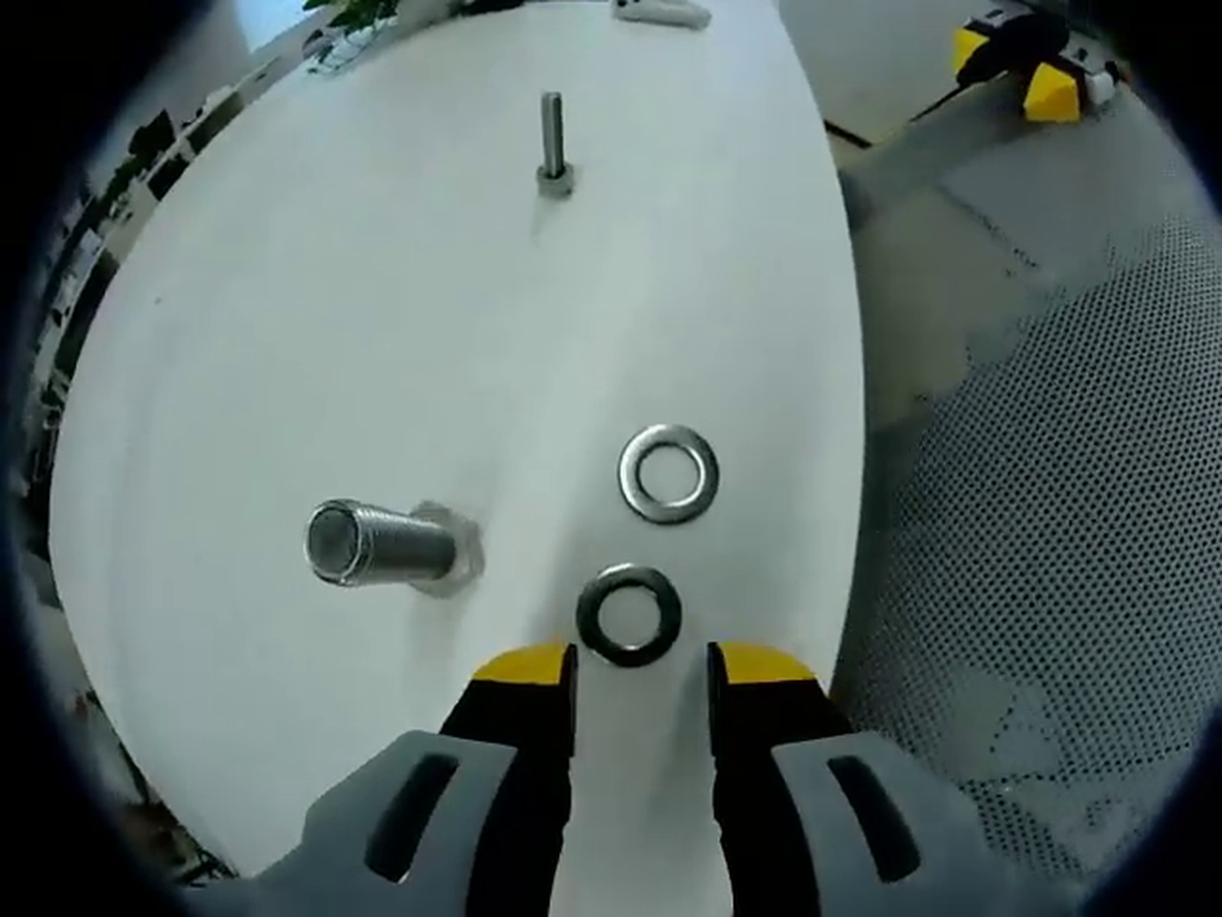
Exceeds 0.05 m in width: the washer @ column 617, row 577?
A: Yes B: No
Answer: B
